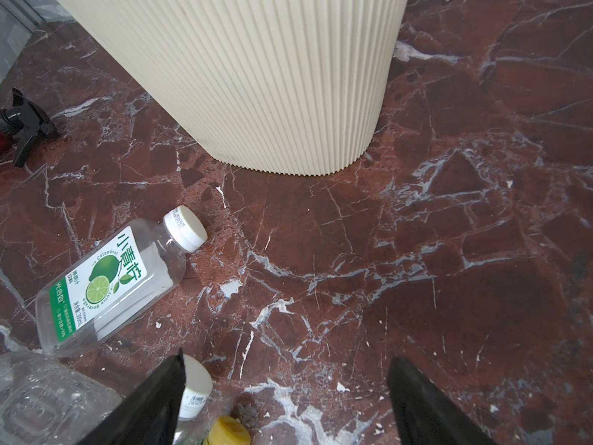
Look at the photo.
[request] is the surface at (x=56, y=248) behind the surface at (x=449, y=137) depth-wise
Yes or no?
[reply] Yes
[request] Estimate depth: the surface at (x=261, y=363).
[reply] 20.5 centimeters
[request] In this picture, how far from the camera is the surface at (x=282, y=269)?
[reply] 22.7 centimeters
